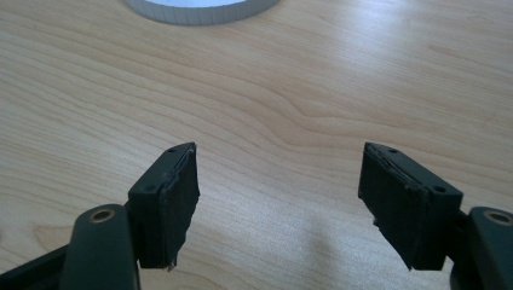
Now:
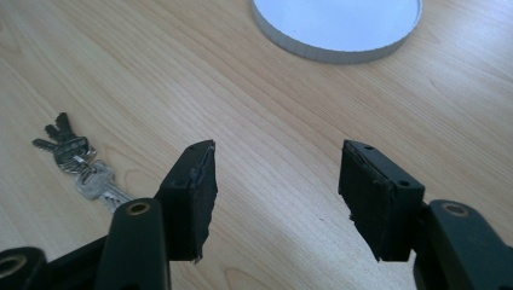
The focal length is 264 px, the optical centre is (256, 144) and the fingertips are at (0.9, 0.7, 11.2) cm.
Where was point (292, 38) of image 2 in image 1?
[167, 5]
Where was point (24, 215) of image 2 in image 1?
out of view
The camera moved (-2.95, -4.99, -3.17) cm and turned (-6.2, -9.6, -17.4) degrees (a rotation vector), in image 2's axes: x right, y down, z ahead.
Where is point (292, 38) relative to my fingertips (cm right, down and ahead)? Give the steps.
Match in image 1: (167, 5)
Lens distortion: small
Corrected for the turn = (167, 5) rotated by (6.2, 9.6, 17.4) degrees = (260, -44)
Shift in y = -44 - 38 = -82 px
Pixels from centre = -44 - 144 = -188 px
Depth = (focal length × move down - pixels from centre × move ahead) / shift = (264 × (-4.99) - (-188) × (-3.17)) / (-82) = (-1317.36 - 595.96) / (-82) = -1913.32 / (-82) = 23.3 cm
Right of the camera = (x - centre x) × depth / focal length = (292 - 256) × 23.3 / 264 = 3.2 cm
Down from the camera = (y - centre y) × depth / focal length = (38 - 144) × 23.3 / 264 = -9.4 cm
Offset = (right, down, depth) - fingertips = (3.2, -9.4, 23.3) - (0.9, 0.7, 11.2) = (2.3, -10.1, 12.1) cm
Is that point where the fingertips would close? no
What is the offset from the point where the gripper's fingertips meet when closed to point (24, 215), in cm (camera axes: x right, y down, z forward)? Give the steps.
Match in image 1: out of view, so can't triangulate
Depth by eye ≈ 17.9 cm
Right of the camera = (x - centre x) × depth / focal length = (24 - 256) × 17.9 / 264 = -15.7 cm
Down from the camera = (y - centre y) × depth / focal length = (215 - 144) × 17.9 / 264 = 4.8 cm
Offset = (right, down, depth) - fingertips = (-15.7, 4.8, 17.9) - (0.9, 0.7, 11.2) = (-16.6, 4.1, 6.7) cm
Is that point where the fingertips would close? no
